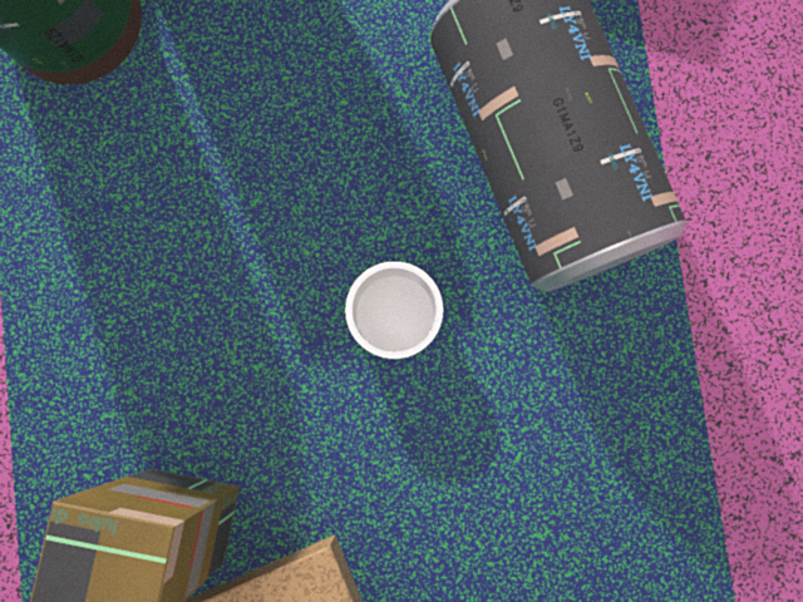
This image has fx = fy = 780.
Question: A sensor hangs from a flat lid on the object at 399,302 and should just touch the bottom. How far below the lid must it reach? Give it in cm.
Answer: 2.2

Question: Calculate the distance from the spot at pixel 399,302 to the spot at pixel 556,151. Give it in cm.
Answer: 9.8

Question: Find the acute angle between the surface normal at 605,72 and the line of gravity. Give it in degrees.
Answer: 37

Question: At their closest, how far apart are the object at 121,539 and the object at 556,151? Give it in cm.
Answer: 15.1

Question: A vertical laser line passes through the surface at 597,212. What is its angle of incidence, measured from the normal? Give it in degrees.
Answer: 13

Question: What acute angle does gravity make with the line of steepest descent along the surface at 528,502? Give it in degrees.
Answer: 90

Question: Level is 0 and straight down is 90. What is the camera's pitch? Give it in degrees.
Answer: 84

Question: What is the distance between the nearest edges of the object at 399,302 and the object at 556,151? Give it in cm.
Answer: 3.7

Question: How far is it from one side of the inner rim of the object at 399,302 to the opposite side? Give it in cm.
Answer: 3.5

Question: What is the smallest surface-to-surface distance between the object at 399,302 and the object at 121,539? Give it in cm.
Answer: 8.1

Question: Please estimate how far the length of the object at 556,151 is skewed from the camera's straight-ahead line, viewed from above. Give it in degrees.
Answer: 19

